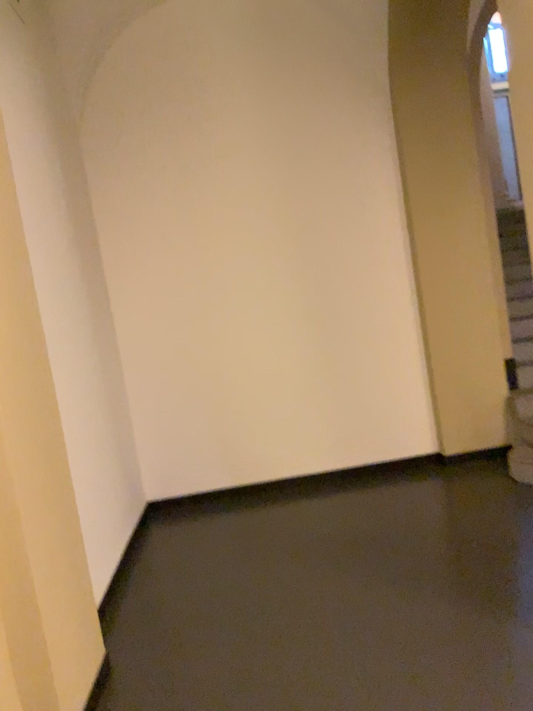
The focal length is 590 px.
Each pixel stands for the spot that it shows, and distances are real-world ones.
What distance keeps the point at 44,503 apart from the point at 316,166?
325cm

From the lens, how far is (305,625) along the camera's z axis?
2701mm

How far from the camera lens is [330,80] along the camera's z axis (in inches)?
173

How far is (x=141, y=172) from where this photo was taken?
14.4ft

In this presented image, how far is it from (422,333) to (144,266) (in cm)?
215

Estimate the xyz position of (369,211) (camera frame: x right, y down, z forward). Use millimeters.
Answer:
(784, -1030, 4480)

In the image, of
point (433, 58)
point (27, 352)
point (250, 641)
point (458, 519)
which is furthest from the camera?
point (433, 58)

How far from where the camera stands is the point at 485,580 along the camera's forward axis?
2.85 metres

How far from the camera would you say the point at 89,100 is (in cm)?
433

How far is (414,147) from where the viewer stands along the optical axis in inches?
172

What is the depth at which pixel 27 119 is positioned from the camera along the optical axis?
267 cm

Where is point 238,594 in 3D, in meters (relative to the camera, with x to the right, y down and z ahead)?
(-0.14, 1.29, 3.10)

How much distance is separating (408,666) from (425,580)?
2.31 feet

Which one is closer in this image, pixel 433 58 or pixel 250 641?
pixel 250 641

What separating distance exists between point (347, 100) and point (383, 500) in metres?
2.92

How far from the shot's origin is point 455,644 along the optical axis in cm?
238

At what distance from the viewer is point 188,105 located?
173 inches

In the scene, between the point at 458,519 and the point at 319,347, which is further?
the point at 319,347

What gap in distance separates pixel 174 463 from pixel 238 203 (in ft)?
6.67

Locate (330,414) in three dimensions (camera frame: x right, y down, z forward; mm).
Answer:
(500, 507, 4562)

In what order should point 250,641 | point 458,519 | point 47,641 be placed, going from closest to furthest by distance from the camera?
point 47,641 → point 250,641 → point 458,519

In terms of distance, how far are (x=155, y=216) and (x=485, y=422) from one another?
293 centimetres

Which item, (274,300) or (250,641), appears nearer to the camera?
(250,641)
